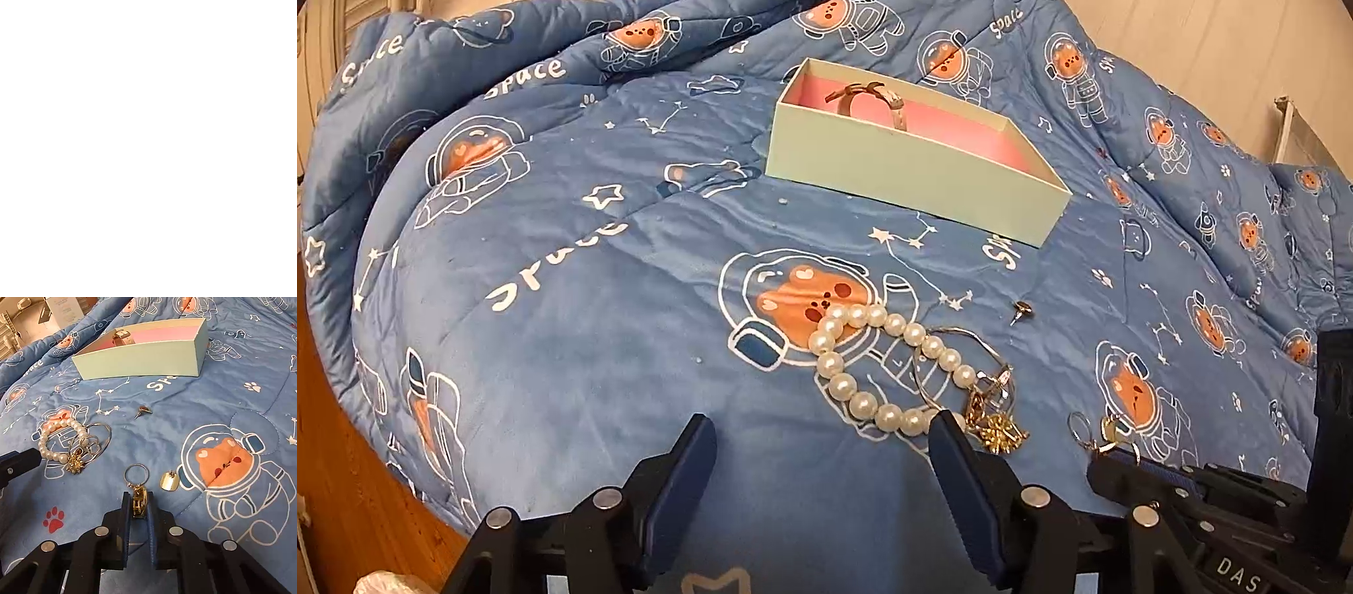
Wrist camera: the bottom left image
Question: open gripper how much for the gold tag at 169,481? Report lengths in mm.
Answer: approximately 14 mm

Question: I want to know how far the small stud at 142,410 is from the gold keychain charm at 139,501. Report lengths in mm.
Answer: approximately 97 mm

Question: Can you tell how far the small stud at 142,410 is from the camera? Report lengths in mm.
Answer: approximately 178 mm

Question: How far from the camera would you say the gold keychain charm at 139,501 is? Report lengths in mm.
Answer: approximately 120 mm

Question: If I'm looking through this camera, how far away is the gold tag at 169,481? Report lengths in mm.
Answer: approximately 127 mm

